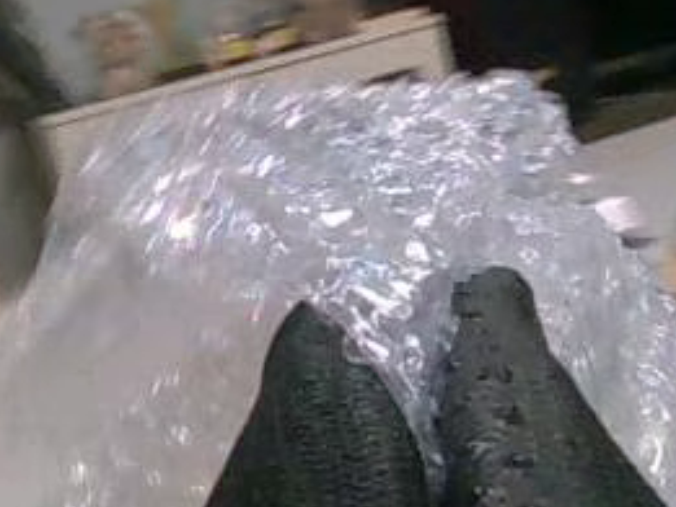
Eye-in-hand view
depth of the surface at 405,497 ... 0.067 m.
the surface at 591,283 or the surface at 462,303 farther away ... The surface at 591,283.
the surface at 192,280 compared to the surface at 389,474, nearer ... The surface at 389,474.
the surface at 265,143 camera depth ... 0.131 m.
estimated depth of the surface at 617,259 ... 0.123 m.
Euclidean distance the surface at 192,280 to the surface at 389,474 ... 0.061 m.
